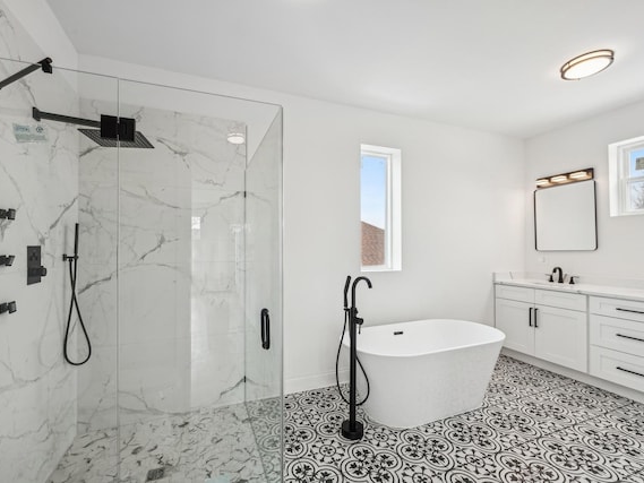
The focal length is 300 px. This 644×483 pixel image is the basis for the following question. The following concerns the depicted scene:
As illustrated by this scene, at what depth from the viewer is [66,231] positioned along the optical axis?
152cm

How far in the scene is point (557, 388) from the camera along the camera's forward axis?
9.09 feet

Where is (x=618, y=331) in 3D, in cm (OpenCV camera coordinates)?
(247, 76, 263)

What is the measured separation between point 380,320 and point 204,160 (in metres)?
2.19

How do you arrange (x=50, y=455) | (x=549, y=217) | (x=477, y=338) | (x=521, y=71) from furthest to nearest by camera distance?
(x=549, y=217)
(x=477, y=338)
(x=521, y=71)
(x=50, y=455)

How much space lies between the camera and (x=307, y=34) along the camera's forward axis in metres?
1.91

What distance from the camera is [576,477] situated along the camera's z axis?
168 cm

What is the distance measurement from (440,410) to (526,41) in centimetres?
257

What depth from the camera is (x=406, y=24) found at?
6.06 ft

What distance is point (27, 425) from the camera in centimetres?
128

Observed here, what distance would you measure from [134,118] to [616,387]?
4180 millimetres

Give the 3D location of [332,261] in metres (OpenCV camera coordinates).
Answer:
(0.09, 0.19, 2.79)

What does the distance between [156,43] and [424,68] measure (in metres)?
1.92

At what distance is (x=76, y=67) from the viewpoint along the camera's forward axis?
200 cm

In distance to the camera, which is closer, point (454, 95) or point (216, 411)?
point (216, 411)

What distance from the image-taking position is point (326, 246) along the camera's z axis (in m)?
2.77

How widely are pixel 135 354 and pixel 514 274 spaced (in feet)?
13.2

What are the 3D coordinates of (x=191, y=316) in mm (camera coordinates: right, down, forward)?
(-790, 451, 1778)

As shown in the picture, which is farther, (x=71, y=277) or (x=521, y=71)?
(x=521, y=71)

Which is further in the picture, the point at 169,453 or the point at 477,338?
the point at 477,338

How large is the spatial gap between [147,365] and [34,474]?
0.59 m

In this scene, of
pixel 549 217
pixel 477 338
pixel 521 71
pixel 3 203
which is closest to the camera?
pixel 3 203

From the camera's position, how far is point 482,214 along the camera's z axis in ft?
11.9
